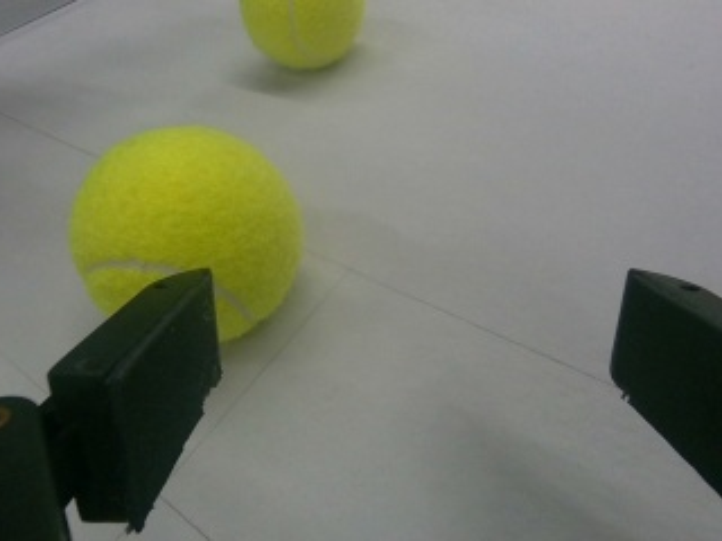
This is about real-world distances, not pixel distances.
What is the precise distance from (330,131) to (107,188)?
5.16 inches

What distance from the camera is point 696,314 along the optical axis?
0.247 ft

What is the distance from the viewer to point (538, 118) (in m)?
0.23

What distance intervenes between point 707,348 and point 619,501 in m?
0.07

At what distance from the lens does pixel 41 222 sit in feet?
0.73

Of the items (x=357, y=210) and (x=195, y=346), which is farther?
(x=357, y=210)

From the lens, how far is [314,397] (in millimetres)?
148

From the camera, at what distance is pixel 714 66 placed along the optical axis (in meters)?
0.23

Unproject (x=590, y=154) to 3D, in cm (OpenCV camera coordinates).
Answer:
(9.6, -4.9, 20.4)

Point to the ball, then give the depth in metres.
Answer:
[188, 231], 0.125 metres

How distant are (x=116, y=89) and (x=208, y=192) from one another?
0.22 m

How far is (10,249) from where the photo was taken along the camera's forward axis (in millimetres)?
213

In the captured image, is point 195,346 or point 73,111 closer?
point 195,346

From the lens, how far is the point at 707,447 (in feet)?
0.24

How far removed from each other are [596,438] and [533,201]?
0.308 ft

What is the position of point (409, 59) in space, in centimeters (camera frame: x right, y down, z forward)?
(2.7, -11.9, 27.5)

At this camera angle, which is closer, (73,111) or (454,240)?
(454,240)

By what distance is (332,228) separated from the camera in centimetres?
19.4
